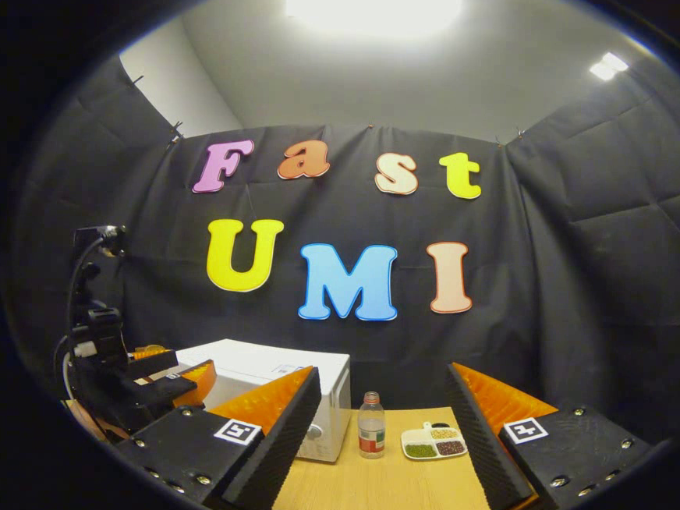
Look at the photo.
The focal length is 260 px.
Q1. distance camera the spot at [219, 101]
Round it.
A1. around 2.21 meters

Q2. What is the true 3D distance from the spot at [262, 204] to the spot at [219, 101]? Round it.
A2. around 2.48 meters

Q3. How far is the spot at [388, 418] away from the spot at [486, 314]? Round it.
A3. around 0.54 meters

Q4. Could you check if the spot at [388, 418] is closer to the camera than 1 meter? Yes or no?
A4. yes

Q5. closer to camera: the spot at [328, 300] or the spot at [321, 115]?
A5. the spot at [328, 300]

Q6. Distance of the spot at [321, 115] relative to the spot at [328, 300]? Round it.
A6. around 2.62 meters

